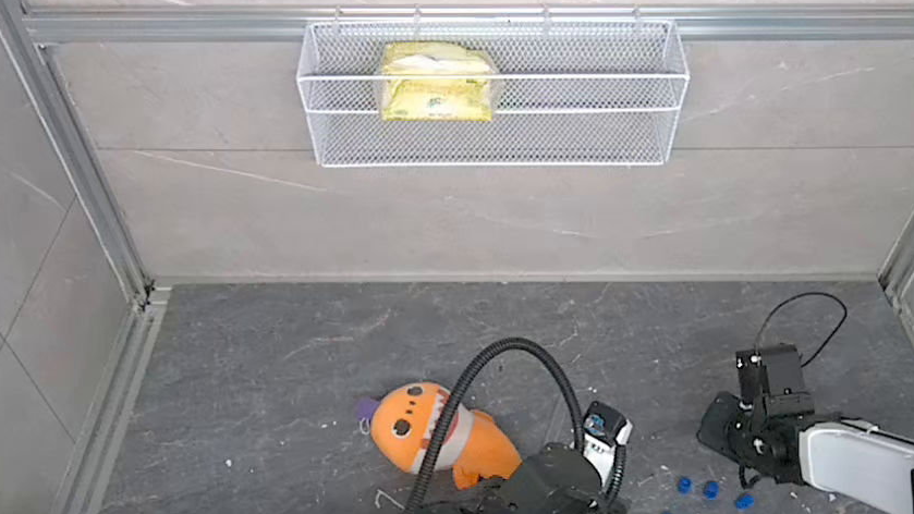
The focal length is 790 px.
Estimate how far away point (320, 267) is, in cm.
126.0
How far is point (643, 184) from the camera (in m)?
1.136
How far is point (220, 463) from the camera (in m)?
1.031
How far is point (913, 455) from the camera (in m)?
0.598
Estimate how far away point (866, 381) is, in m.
1.124
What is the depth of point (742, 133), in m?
1.062
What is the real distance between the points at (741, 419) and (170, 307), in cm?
84.2
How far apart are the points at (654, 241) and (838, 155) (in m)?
0.277
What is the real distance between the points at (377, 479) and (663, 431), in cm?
38.5
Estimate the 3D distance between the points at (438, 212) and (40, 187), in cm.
52.3
